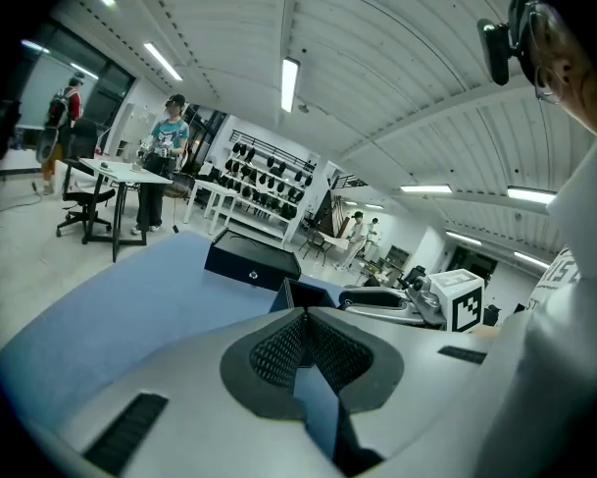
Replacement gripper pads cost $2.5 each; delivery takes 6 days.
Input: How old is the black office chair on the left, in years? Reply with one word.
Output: Unknown
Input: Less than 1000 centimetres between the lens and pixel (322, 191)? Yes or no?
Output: yes
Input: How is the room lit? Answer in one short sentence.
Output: Bright strip lights on the ceiling light the room.
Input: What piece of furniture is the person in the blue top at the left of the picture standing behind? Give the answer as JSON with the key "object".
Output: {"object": "table"}
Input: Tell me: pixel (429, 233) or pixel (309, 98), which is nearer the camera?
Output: pixel (309, 98)
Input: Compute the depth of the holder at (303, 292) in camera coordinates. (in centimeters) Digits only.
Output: 24
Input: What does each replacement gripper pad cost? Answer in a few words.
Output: $2.5 each
